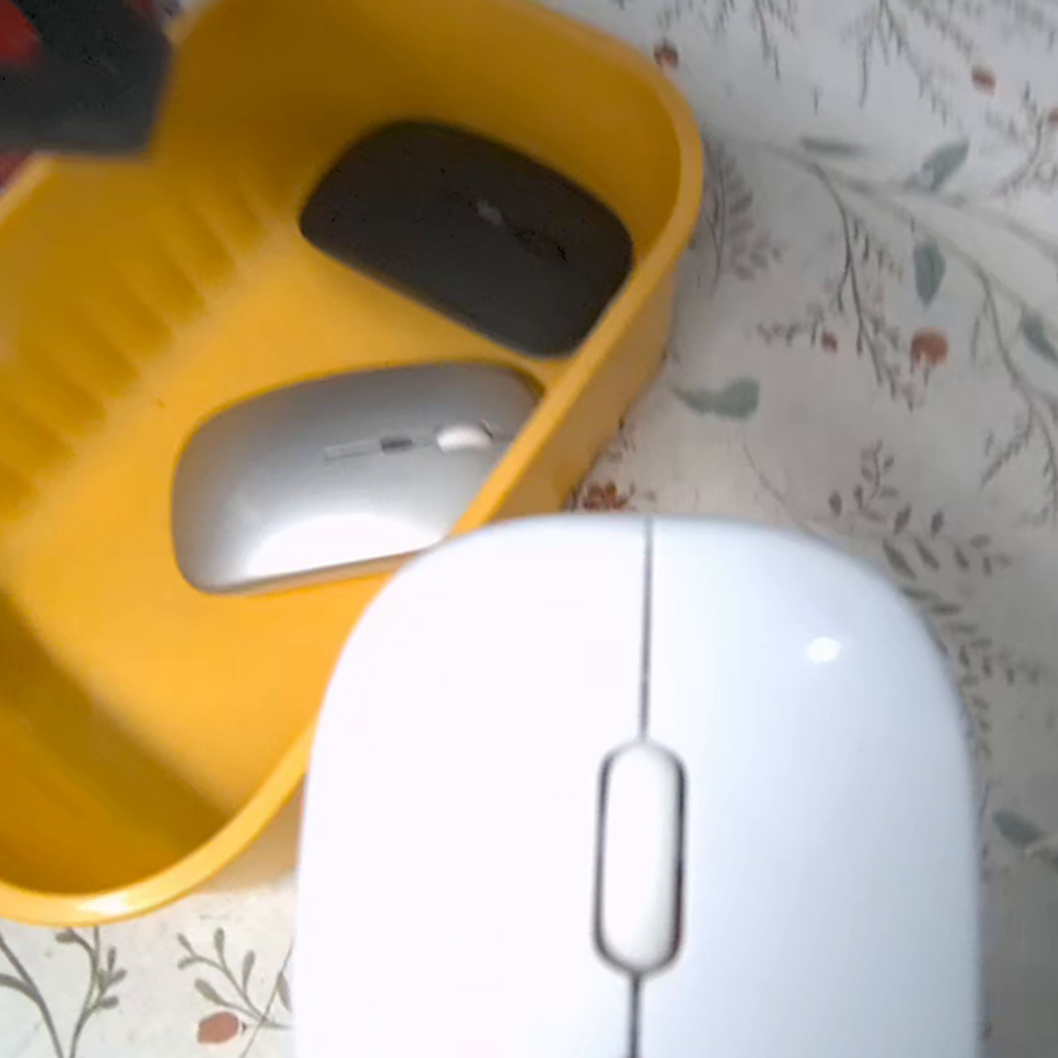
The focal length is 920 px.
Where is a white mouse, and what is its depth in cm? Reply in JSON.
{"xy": [642, 987], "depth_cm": 6.8}
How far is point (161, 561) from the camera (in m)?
0.274
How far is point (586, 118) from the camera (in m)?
0.263
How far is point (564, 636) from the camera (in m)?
0.072
